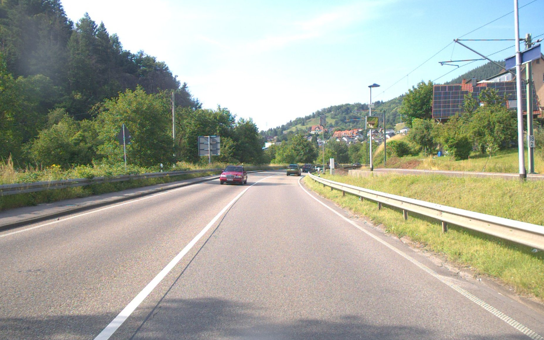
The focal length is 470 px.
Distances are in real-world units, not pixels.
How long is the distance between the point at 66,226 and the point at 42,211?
2.46m

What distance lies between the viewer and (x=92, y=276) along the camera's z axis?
20.7ft

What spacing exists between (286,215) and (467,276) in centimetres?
828

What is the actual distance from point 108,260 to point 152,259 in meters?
0.66

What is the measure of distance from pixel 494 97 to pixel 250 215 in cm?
4920

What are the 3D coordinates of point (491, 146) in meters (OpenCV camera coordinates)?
(22.79, -2.37, 48.86)

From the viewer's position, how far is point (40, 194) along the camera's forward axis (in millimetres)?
15869

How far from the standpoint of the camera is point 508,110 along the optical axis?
179 feet

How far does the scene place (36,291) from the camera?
220 inches

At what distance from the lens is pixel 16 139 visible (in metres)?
45.4

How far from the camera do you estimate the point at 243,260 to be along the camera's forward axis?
24.5 feet

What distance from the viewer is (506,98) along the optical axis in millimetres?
62665

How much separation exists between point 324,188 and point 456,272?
1972cm

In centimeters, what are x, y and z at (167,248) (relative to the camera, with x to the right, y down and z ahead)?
(-185, 133, 839)

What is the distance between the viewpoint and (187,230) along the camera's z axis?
10.8m

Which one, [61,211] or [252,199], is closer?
[61,211]

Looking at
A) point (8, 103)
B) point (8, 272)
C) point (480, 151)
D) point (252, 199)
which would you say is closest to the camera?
point (8, 272)

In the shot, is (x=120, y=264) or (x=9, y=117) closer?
(x=120, y=264)

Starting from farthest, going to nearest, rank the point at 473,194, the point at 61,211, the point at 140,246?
1. the point at 61,211
2. the point at 473,194
3. the point at 140,246

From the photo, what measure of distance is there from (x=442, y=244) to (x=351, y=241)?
5.86 feet

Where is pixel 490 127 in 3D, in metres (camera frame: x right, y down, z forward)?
(25.57, -4.72, 55.15)

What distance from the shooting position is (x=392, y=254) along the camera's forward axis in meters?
8.17

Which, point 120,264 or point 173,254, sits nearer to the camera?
point 120,264
